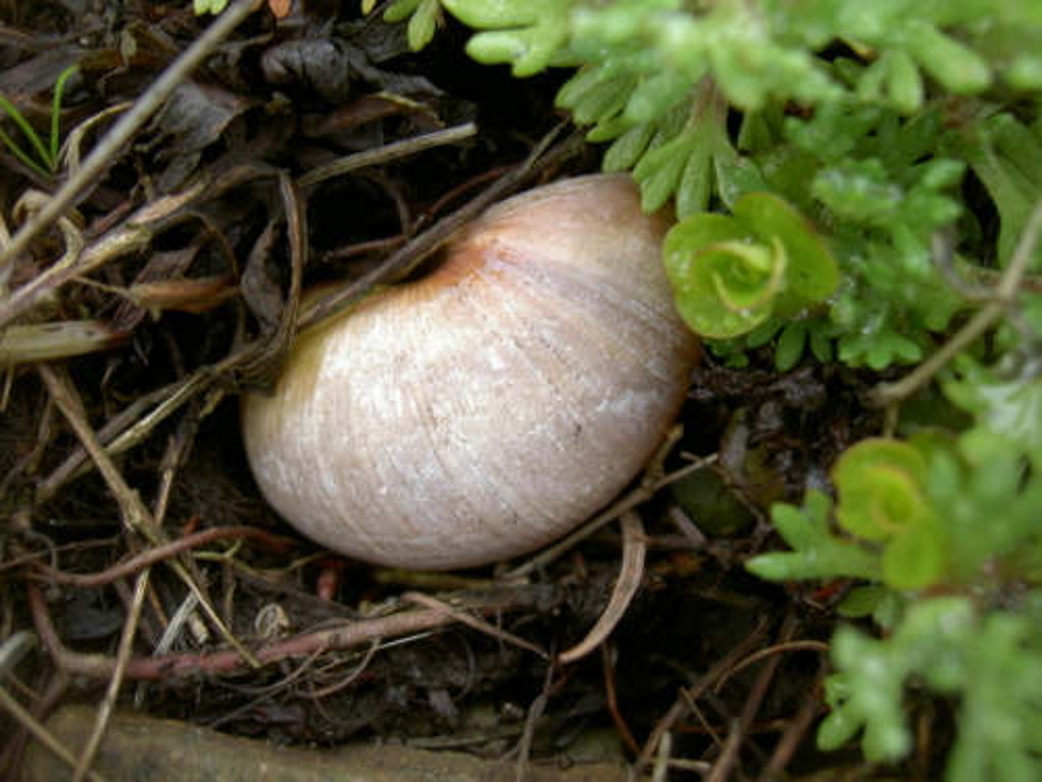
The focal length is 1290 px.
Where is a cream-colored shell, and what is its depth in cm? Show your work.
Position in the image: (482, 388)
Opposite edges: (286, 518), (661, 267)
Apparent size = √((661 - 286)² + (518 - 267)²) = 451 px
Real size ≈ 3.8 cm
Distance from the camera = focal length × real size / apparent size = 1290 × 3.8 / 451 = 10.9 cm
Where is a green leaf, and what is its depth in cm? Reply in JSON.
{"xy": [811, 547], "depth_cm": 9.0}
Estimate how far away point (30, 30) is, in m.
0.122
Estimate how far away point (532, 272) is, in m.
0.108
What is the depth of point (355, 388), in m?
0.110
